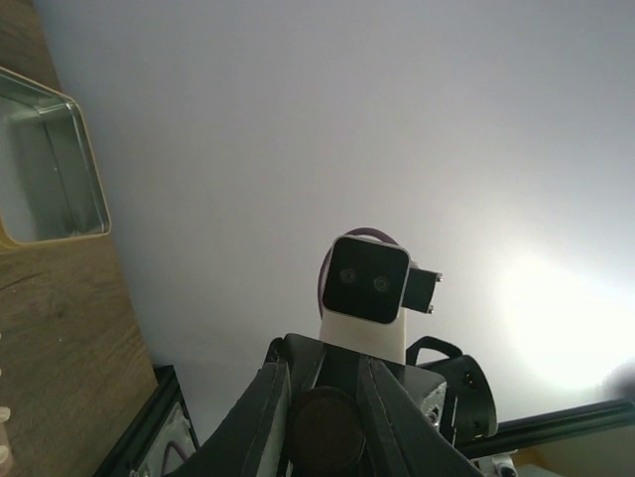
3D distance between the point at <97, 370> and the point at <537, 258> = 30 inches
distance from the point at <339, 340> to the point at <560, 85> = 28 inches
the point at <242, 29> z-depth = 25 inches
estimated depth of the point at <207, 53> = 25 inches
